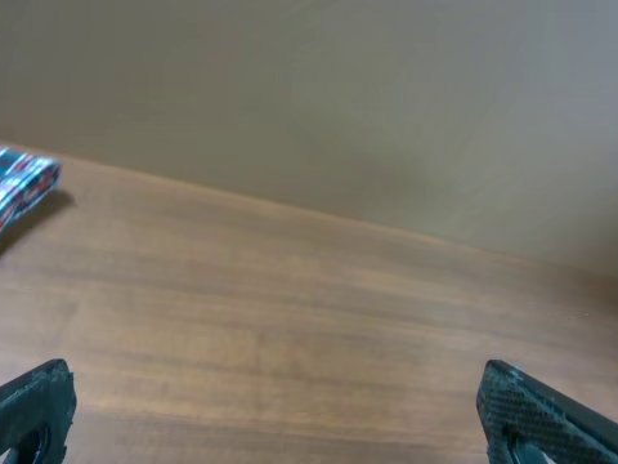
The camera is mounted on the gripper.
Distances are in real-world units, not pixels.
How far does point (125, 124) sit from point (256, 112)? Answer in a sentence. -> The direct distance between point (256, 112) and point (125, 124) works out to 0.176 m.
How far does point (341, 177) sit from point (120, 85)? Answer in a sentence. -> The direct distance between point (120, 85) and point (341, 177) works out to 0.327 m.
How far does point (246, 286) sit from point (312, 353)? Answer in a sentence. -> The direct distance between point (312, 353) and point (246, 286) works out to 0.103 m.
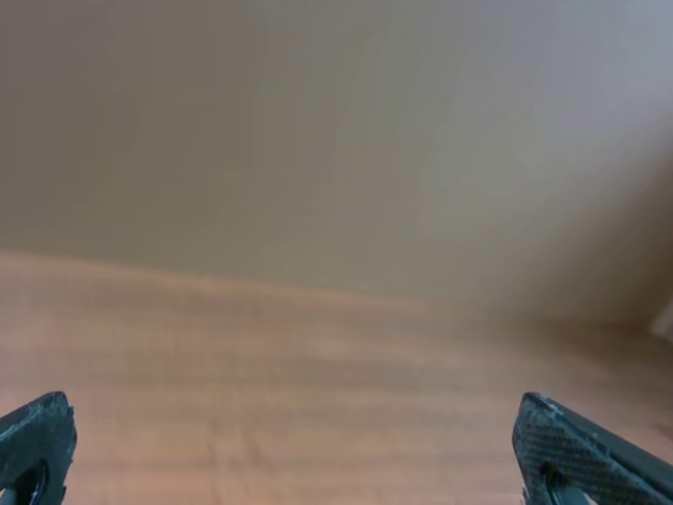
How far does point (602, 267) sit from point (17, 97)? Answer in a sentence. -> The direct distance between point (17, 97) and point (602, 267) works out to 0.946 m.
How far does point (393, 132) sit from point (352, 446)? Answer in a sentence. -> The direct distance between point (352, 446) and point (393, 132) works out to 0.408 m.
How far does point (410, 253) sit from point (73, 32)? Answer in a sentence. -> The direct distance between point (73, 32) and point (410, 253) works out to 0.528 m.
